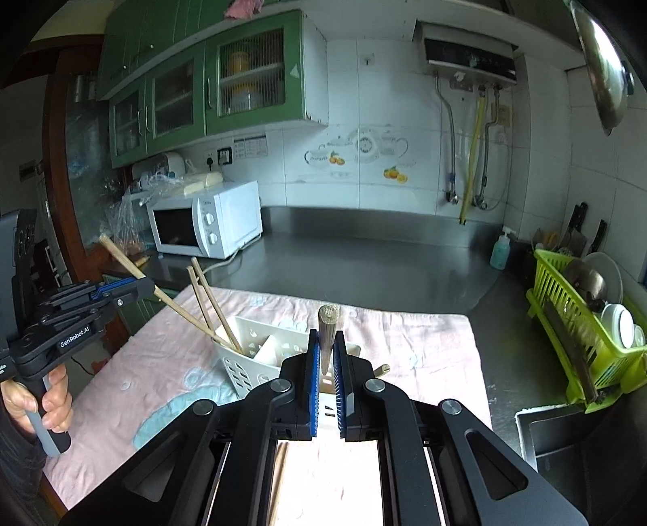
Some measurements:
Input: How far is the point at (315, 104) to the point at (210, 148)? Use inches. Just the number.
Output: 25.6
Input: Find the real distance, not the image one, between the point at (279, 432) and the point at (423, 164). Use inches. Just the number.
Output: 40.7
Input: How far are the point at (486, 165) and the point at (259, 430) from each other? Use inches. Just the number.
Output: 42.6
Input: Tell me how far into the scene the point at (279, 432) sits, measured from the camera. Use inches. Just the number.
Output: 2.6
